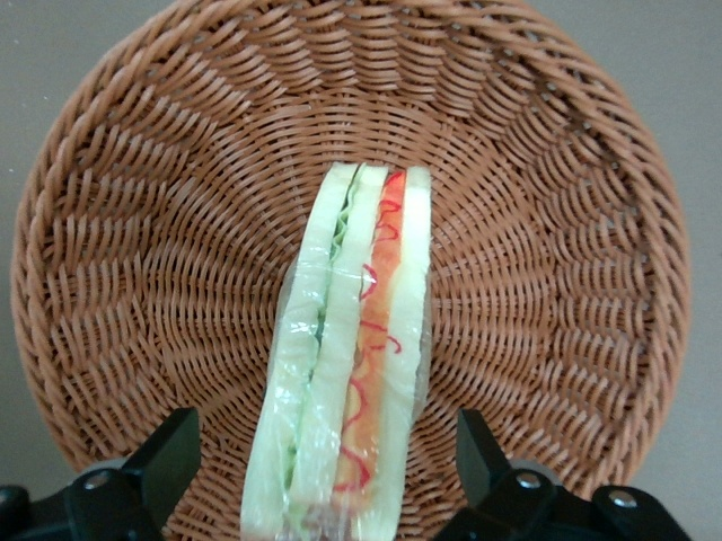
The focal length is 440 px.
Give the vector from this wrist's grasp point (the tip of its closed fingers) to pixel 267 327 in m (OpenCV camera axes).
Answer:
(-0.039, -0.025, 0.069)

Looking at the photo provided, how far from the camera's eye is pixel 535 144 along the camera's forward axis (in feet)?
0.650

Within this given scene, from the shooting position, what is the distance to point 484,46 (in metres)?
0.172

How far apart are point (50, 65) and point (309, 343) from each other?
20.8 cm

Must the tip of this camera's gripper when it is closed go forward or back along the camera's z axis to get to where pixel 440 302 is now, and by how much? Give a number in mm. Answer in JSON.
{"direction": "forward", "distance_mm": 63}

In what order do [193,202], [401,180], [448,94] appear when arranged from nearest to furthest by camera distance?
[401,180]
[448,94]
[193,202]

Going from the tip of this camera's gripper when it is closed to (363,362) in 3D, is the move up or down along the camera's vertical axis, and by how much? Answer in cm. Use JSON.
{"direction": "up", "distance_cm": 2.4}

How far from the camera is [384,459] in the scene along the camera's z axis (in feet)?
0.437

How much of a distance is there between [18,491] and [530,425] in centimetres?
21.3

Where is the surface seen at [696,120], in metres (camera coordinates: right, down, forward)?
(0.169, -0.080, 0.221)

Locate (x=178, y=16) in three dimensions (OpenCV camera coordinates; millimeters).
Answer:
(-72, -100, 168)

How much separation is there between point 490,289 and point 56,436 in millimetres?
220

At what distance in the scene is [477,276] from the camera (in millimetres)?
223

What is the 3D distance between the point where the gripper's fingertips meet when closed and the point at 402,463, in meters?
0.037

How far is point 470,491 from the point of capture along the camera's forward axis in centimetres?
12.6

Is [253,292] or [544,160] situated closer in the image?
[544,160]

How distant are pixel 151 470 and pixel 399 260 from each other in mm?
101

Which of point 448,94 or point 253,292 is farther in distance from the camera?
point 253,292

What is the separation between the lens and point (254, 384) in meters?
0.238

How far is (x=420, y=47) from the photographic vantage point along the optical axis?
18.3 centimetres

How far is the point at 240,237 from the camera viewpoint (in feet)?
0.735

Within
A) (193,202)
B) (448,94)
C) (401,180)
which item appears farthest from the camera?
(193,202)

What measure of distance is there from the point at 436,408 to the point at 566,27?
206 millimetres

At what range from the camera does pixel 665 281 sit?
0.577 ft

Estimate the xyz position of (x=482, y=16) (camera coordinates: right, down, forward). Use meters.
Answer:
(0.045, -0.098, 0.164)

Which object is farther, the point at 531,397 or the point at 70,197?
the point at 531,397

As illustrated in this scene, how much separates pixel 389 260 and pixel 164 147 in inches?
5.01
